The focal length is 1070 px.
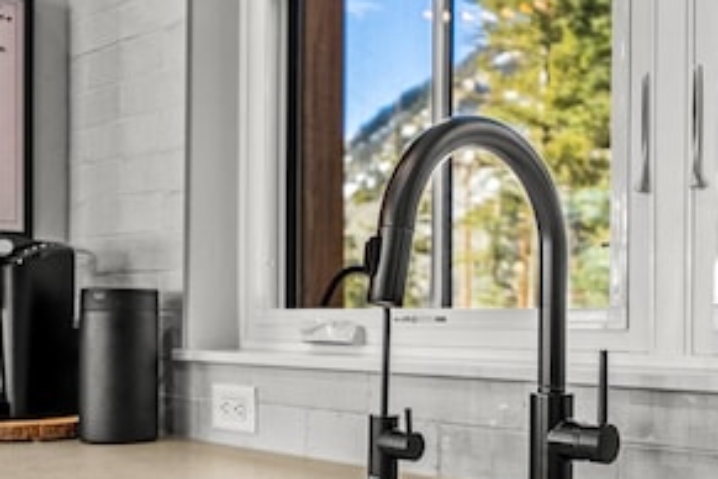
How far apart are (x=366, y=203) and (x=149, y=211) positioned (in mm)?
443

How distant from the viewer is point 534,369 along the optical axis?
1327mm

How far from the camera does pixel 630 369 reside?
1217mm

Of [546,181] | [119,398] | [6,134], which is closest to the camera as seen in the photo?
[546,181]

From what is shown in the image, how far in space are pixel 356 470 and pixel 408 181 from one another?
1.86 feet

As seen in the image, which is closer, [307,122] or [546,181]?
[546,181]

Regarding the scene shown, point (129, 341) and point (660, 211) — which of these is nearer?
point (660, 211)

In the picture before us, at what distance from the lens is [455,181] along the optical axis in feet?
5.33

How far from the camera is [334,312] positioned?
1784mm

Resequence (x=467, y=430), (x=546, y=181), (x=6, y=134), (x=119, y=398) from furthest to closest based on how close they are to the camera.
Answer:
1. (x=6, y=134)
2. (x=119, y=398)
3. (x=467, y=430)
4. (x=546, y=181)

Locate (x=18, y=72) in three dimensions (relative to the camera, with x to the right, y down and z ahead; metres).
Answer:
(-0.66, -0.32, 2.17)

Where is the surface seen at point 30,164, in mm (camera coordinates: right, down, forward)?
(-642, -144, 2172)

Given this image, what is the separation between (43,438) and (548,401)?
3.30ft

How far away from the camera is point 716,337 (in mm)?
1214

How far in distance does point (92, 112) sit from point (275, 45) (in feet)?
1.42

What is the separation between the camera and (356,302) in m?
1.79

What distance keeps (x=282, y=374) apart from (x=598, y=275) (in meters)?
0.56

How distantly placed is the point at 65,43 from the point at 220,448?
0.96m

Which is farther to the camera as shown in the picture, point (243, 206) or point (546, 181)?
point (243, 206)

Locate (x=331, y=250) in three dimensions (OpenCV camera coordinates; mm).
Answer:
(-45, 21, 1861)

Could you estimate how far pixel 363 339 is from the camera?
1.70m

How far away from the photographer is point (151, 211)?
6.59ft

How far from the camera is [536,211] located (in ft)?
3.77
